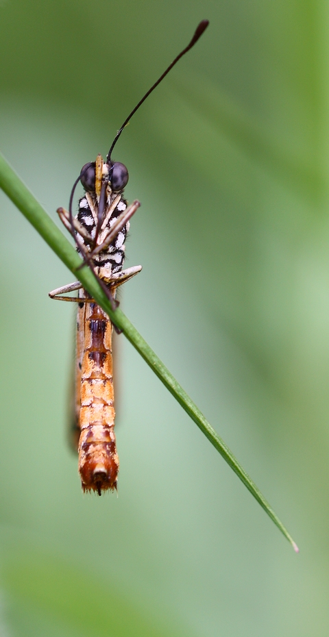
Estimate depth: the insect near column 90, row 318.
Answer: It's roughly 0.048 m from the lens.
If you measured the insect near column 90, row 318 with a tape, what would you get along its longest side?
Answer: Roughly 0.029 m.
